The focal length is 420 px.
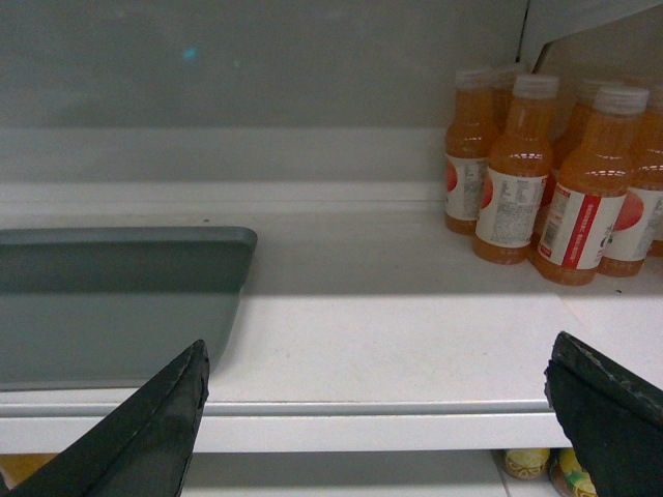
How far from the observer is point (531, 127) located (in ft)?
1.36

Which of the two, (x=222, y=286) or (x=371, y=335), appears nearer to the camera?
(x=371, y=335)

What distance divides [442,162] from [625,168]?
225mm

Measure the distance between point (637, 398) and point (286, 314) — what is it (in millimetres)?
338

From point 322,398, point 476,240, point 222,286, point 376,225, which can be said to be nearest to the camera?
point 322,398

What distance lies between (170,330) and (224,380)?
0.08 m

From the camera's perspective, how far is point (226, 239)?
1.692ft

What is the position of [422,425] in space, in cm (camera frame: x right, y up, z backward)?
(6.3, -12.3, -30.1)

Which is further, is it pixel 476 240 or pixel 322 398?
pixel 476 240

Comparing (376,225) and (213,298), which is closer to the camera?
(213,298)

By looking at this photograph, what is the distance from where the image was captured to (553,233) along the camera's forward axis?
1.436 ft

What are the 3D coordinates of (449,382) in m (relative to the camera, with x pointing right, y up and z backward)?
(0.088, -0.099, -0.324)

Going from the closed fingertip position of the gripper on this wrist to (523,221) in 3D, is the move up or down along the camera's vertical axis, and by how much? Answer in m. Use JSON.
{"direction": "up", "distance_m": 0.062}

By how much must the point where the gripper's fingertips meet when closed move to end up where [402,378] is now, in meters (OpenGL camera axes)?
(0.043, -0.073, -0.226)

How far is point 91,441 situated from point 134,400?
1.0 centimetres

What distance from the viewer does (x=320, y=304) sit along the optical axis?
411 mm

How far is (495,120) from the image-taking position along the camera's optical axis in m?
0.47

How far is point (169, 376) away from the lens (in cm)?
8.4

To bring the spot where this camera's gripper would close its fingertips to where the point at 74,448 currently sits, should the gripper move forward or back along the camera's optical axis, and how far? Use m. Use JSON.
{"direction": "back", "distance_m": 0.034}

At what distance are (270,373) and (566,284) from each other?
32.9 cm

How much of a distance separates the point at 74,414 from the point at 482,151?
18.31 inches

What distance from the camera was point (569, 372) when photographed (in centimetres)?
9.1

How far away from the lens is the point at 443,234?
1.784ft

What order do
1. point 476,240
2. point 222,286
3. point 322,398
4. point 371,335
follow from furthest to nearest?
point 476,240, point 222,286, point 371,335, point 322,398

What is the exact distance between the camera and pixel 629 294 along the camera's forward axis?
1.426ft

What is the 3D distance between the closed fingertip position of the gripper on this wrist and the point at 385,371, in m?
0.24

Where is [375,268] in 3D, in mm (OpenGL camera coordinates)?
(45, -13, -474)
